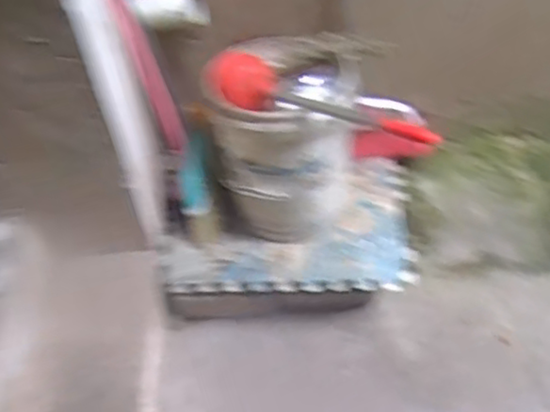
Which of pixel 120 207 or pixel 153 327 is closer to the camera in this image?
pixel 120 207

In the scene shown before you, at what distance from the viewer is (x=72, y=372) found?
4.693 feet

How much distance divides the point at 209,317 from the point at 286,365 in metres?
0.215

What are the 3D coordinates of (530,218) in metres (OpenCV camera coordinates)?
(0.647, 0.032, 1.728)

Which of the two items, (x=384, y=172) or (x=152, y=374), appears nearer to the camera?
(x=152, y=374)

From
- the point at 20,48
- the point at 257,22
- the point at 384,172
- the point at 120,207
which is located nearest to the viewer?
the point at 20,48

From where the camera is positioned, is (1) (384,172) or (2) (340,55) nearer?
(2) (340,55)

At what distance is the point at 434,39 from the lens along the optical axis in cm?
172.1

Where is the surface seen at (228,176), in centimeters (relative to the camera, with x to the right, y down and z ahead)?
(-10.3, -6.5, 152.7)

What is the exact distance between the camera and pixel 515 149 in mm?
1814

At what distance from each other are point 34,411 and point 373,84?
1109 mm

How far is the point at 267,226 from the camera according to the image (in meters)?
1.565

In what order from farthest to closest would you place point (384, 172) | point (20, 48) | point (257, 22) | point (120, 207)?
point (384, 172) > point (257, 22) > point (120, 207) > point (20, 48)

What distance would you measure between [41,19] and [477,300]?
113.3 centimetres

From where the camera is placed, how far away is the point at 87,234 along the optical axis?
4.725ft

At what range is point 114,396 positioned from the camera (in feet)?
4.854

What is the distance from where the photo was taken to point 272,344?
164.8cm

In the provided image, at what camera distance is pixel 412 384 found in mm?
1496

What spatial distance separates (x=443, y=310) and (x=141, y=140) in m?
0.799

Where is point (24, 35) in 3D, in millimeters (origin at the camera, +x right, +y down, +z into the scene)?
(-416, -284, 1160)

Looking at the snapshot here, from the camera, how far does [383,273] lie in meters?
1.502

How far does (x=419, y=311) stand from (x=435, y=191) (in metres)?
0.329

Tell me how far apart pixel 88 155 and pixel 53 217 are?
170 millimetres
